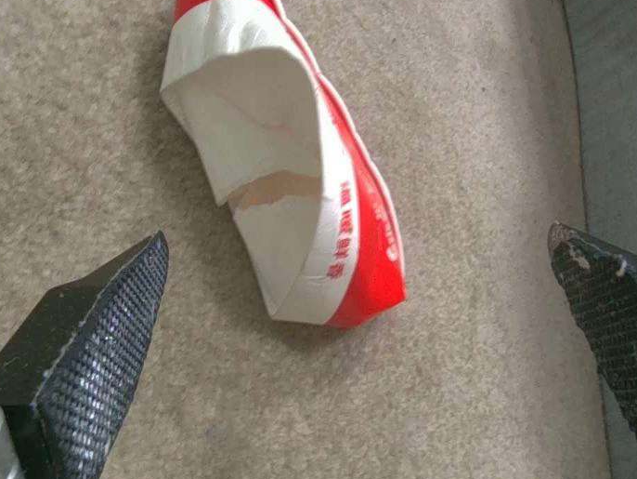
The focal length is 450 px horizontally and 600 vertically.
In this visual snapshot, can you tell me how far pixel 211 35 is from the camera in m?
0.20

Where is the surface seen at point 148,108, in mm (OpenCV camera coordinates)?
(-84, -49, 221)

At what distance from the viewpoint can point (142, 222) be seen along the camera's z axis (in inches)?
8.16

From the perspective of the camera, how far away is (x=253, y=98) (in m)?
0.21

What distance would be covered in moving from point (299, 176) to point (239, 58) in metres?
0.05

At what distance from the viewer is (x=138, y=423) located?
18.9cm

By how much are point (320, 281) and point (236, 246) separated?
4.9cm

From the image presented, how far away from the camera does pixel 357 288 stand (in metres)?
0.23

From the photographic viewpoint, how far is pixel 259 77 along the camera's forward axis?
0.665ft

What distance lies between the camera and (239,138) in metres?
0.21

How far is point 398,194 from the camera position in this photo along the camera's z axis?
1.058ft

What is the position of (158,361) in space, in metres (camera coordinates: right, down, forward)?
(-0.071, 0.040, 0.200)
